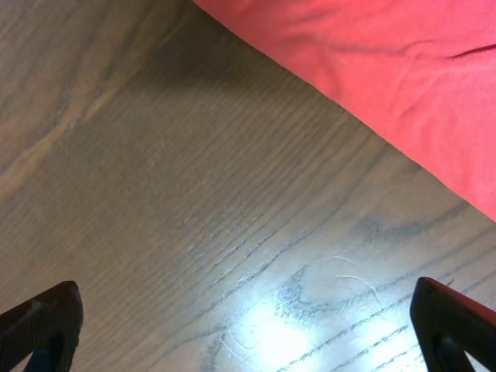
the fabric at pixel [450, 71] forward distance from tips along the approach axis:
15.0 cm.
